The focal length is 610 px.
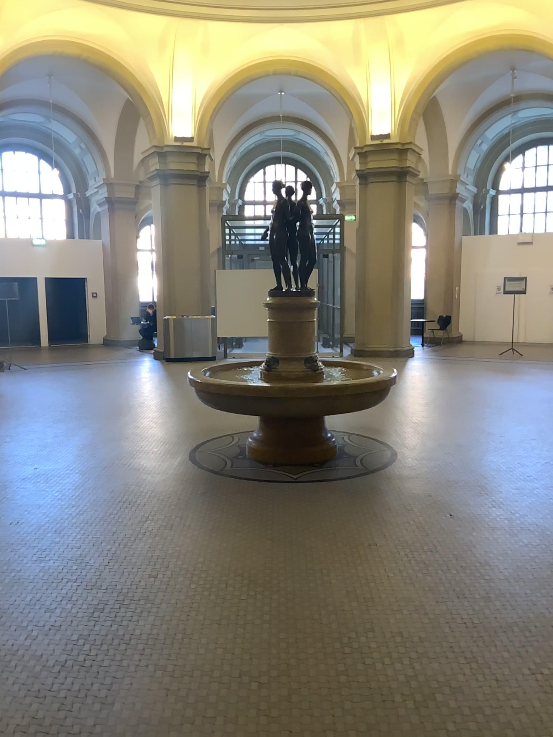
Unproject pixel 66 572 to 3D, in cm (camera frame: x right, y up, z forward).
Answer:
(-115, -117, 335)

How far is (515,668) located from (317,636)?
32.7 inches

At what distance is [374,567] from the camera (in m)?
3.41

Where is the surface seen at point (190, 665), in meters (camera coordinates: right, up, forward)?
(-0.35, -1.26, 2.53)

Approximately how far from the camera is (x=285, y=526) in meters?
4.00

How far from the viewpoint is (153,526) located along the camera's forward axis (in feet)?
13.1

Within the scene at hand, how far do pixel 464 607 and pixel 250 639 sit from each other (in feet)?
3.47

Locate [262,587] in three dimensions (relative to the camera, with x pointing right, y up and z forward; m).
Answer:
(-0.07, -1.18, 3.18)

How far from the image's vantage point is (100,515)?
4195 mm

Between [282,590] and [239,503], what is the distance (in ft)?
4.31

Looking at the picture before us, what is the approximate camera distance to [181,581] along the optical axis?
3.25 meters

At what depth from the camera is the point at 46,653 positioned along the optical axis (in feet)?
8.57

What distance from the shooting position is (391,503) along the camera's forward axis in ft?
14.4

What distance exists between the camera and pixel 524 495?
4.47m

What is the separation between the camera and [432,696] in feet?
7.64
